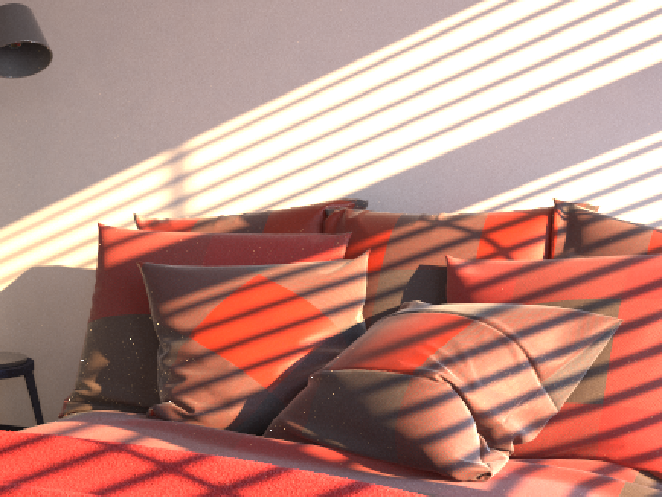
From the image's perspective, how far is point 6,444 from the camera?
2646 millimetres

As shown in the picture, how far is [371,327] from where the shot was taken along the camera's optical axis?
10.7 ft

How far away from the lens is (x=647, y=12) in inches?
144

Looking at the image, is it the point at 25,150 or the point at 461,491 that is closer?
the point at 461,491

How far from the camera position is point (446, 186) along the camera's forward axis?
13.0 feet

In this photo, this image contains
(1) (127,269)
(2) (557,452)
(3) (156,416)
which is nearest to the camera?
(2) (557,452)

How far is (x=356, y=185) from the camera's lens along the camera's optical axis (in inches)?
160

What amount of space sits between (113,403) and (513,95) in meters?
1.41

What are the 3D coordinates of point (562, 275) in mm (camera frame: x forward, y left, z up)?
(3246, -548, -63)

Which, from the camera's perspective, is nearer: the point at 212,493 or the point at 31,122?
the point at 212,493

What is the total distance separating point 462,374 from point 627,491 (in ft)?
1.34

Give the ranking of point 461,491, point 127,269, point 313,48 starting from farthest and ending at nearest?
point 313,48
point 127,269
point 461,491

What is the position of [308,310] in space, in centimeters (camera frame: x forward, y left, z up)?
(342, 6, -16)

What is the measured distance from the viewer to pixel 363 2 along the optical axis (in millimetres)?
4011

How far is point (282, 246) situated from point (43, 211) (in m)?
1.24

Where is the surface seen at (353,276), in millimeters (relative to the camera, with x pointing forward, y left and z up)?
(3542, -57, -74)

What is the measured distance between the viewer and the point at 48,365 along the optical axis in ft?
15.2

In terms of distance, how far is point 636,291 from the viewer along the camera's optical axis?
10.2 feet

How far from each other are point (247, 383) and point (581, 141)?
120 cm

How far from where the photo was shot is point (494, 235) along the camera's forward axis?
11.8 ft

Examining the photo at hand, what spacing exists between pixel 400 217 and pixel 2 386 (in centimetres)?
177

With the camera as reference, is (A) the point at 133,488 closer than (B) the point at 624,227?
Yes

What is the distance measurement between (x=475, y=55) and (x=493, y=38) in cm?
7
